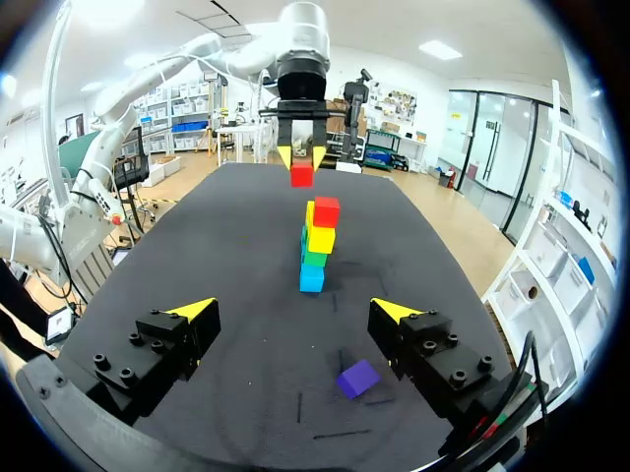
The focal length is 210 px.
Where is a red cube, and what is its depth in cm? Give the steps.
Location: (327, 206)
Opposite edges: (314, 211), (339, 213)
Apparent size = √((339 − 314)² + (213 − 211)²) = 25 px
True size ≈ 3.1 cm
Distance = focal length × true size / apparent size = 210 × 3.1 / 25 = 26.0 cm
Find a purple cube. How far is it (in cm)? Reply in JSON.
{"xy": [359, 378], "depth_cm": 15.6}
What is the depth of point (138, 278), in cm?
25.7
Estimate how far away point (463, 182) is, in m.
3.554
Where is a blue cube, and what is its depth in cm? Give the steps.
Location: (311, 275)
Opposite edges: (311, 291), (313, 265)
Apparent size = √((313 − 311)² + (291 − 265)²) = 26 px
True size ≈ 3.7 cm
Distance = focal length × true size / apparent size = 210 × 3.7 / 26 = 29.9 cm
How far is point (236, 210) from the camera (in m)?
0.464
